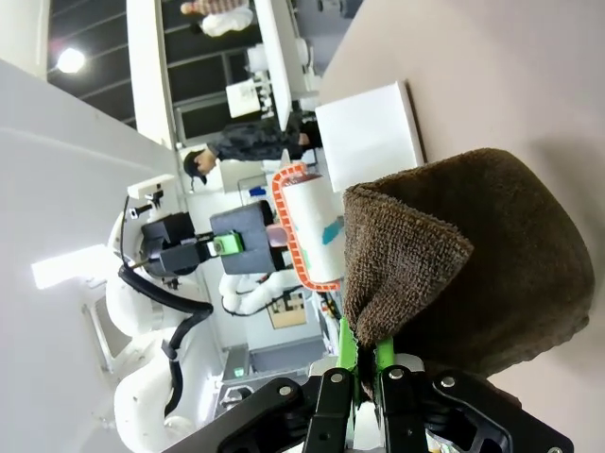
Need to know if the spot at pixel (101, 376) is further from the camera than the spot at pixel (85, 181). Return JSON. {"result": false}
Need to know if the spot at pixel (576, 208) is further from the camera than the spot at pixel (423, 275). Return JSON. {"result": true}
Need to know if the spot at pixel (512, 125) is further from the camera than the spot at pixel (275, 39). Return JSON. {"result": false}
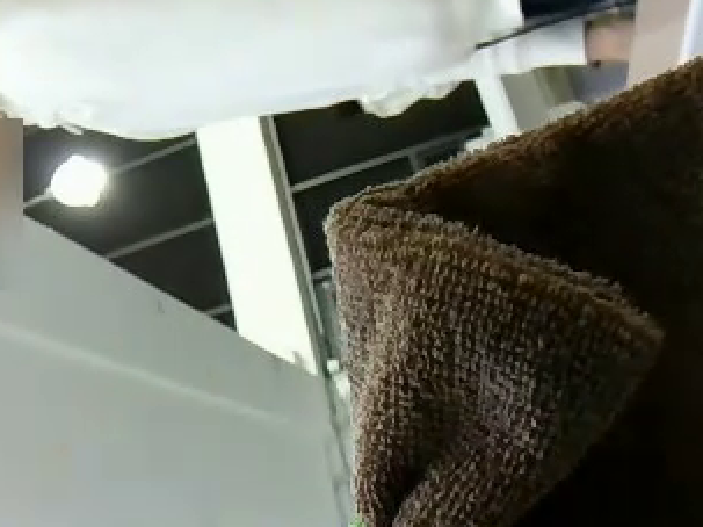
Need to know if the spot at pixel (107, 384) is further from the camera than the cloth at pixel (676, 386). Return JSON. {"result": true}
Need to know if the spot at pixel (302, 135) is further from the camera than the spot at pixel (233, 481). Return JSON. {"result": true}
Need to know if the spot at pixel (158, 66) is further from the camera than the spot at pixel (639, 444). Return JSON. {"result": true}
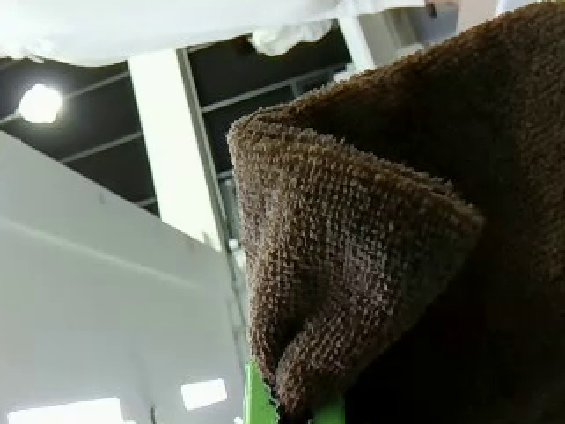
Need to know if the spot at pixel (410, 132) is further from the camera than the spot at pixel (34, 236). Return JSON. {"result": false}
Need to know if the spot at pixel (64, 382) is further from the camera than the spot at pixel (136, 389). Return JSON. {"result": false}
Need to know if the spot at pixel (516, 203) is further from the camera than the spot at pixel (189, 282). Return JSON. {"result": false}
